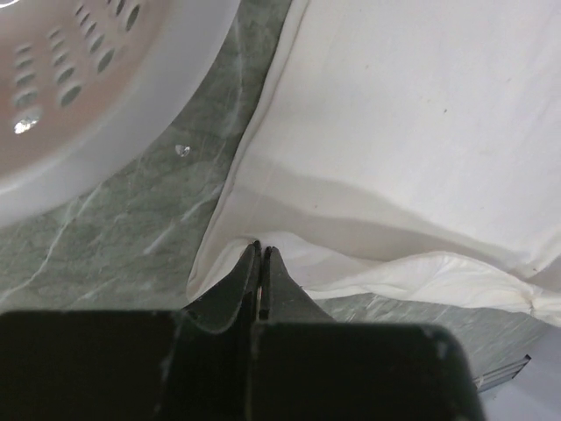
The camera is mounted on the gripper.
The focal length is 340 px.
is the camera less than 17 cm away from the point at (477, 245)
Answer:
No.
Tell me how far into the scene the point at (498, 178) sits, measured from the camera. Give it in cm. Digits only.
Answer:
29.6
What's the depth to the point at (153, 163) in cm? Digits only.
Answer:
16.8
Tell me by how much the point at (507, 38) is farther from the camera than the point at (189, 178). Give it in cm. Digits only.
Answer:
3.2
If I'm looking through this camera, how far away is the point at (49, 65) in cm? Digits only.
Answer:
9.4
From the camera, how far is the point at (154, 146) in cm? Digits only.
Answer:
16.4
